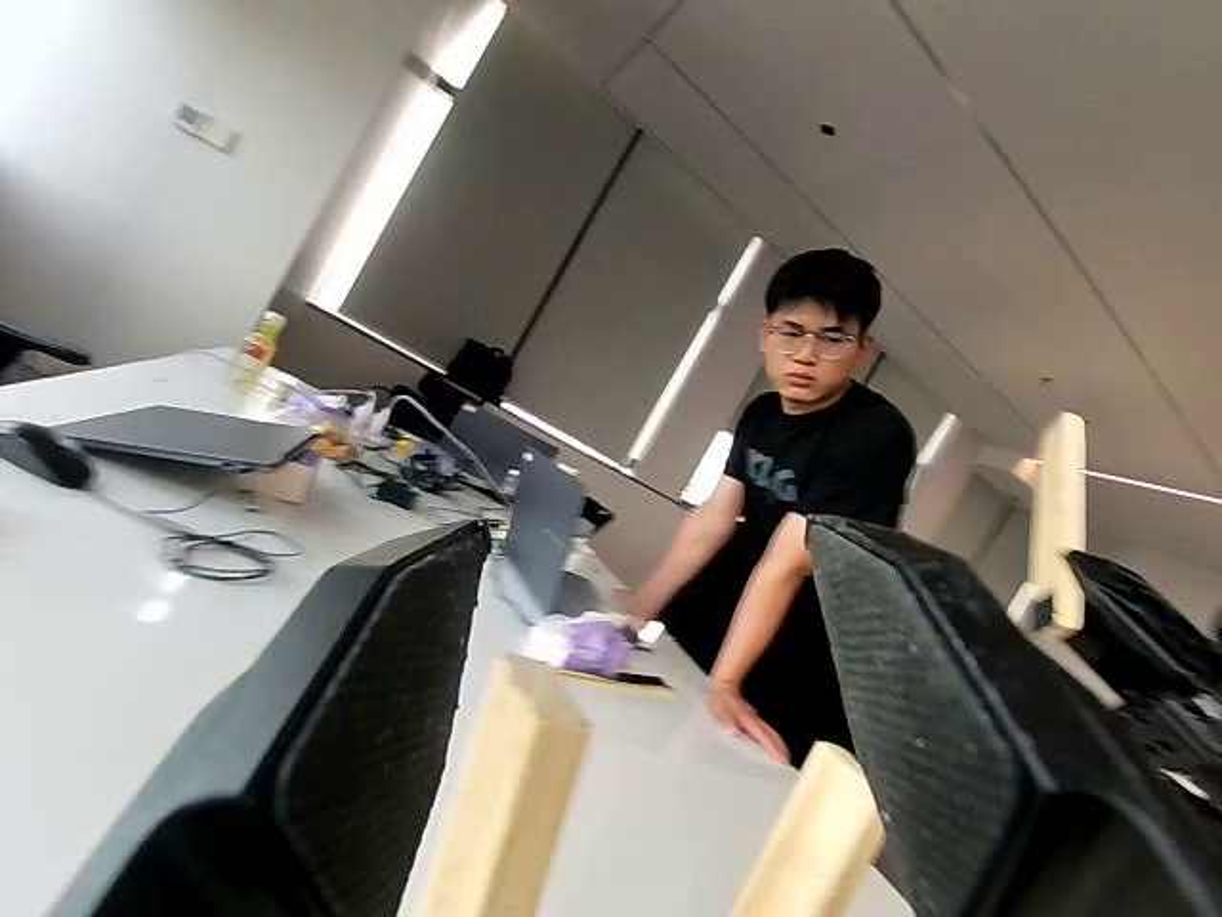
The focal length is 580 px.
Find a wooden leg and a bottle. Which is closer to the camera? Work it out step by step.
Wooden leg: pixel (527, 744), depth ≈ 14.2 cm
Bottle: pixel (256, 352), depth ≈ 131.7 cm
Depths: 14.2 < 131.7
Closer to the camera: wooden leg
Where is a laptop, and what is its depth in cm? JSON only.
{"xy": [548, 497], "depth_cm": 105.6}
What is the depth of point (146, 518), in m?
0.61
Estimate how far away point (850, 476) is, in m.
1.01
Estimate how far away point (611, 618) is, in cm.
87.3
